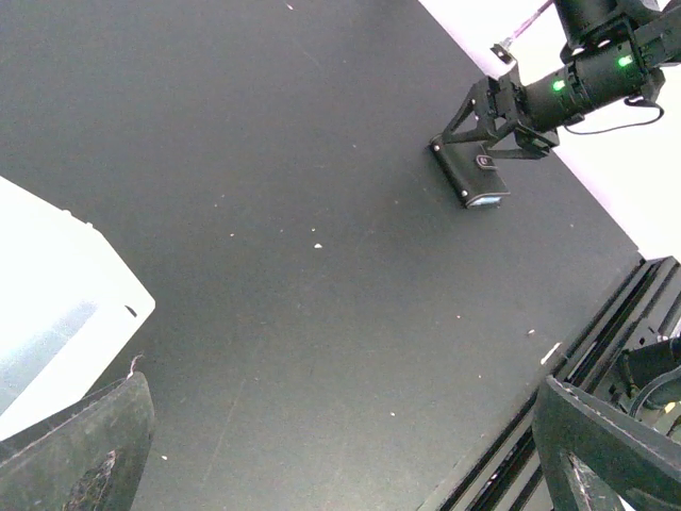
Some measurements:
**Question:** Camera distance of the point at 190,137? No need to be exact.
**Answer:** 39 cm.

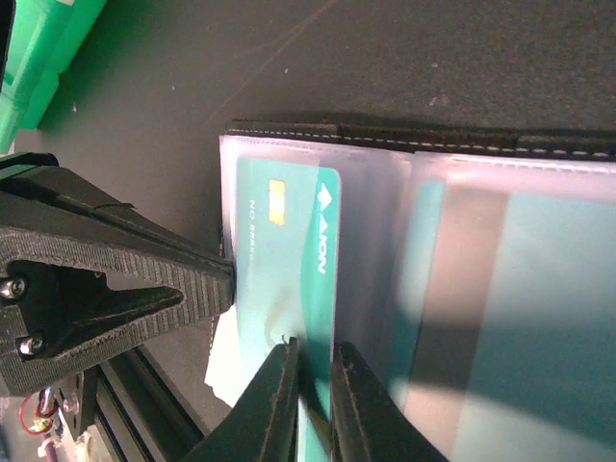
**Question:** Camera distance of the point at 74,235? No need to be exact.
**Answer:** 11 cm.

